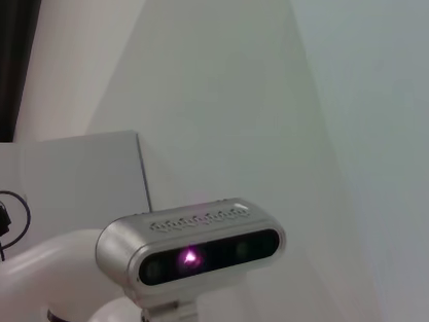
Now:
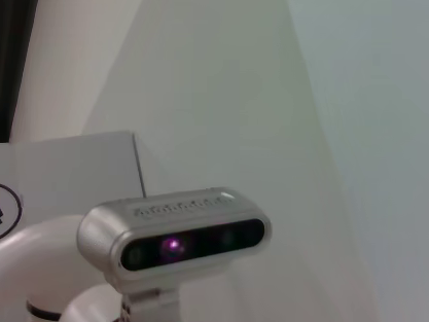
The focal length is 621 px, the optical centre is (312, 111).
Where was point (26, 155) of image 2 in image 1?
[30, 155]
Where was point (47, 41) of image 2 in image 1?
[51, 41]
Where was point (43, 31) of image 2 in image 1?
[47, 30]
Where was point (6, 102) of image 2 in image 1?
[10, 101]
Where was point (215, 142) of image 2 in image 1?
[219, 142]
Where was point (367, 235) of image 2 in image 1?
[372, 236]
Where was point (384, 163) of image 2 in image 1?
[389, 164]
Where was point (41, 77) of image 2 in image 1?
[45, 77]
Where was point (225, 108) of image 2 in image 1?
[229, 108]
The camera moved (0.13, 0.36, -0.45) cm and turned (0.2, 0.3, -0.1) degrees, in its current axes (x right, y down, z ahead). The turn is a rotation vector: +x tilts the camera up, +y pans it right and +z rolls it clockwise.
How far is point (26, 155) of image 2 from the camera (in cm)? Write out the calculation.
In image 1: (30, 155)
Lens distortion: small
With the camera's turn undone = (30, 155) rotated by (-0.2, -0.3, 0.1) degrees = (26, 157)
Disparity in y = 157 − 155 = 2 px, too small to triangulate
Depth ≈ 202.7 cm
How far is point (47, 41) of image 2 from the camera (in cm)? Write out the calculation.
In image 1: (51, 41)
Lens distortion: small
With the camera's turn undone = (51, 41) rotated by (-0.2, -0.3, 0.1) degrees = (47, 43)
Disparity in y = 43 − 41 = 2 px, too small to triangulate
Depth ≈ 351.3 cm
